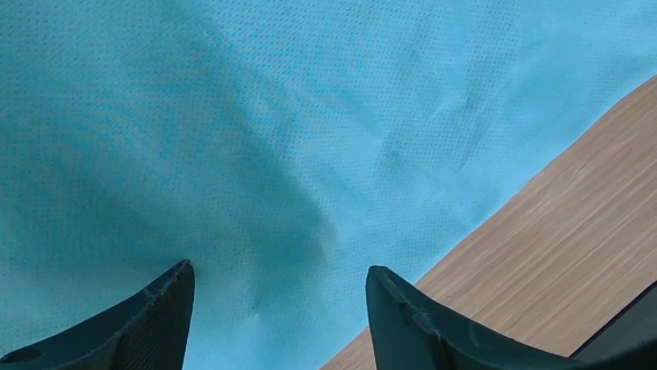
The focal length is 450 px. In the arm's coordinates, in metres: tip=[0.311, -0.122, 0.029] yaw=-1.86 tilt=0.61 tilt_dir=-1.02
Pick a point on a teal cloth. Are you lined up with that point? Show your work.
Teal cloth: pixel (290, 115)
Going straight down, the gripper lands at: (264, 248)
Gap right in the image ~ 0.010 m
Gap up in the image ~ 0.048 m
Image right, in the arm's axes = (cos(yaw), sin(yaw)) = (cos(-1.86), sin(-1.86)) = (-0.285, -0.958)
Image up, in the arm's axes = (-sin(yaw), cos(yaw)) = (0.958, -0.285)
Move = gap right * image right + gap up * image up = 0.010 * (-0.285, -0.958) + 0.048 * (0.958, -0.285) = (0.043, -0.023) m
Target = tip + move = (0.311, -0.122) + (0.043, -0.023) = (0.354, -0.145) m
Length of the move = sqrt(0.043**2 + (-0.023)**2) = 0.049 m
Lined up (within 0.02 m)? 0.049 >= 0.02, so no
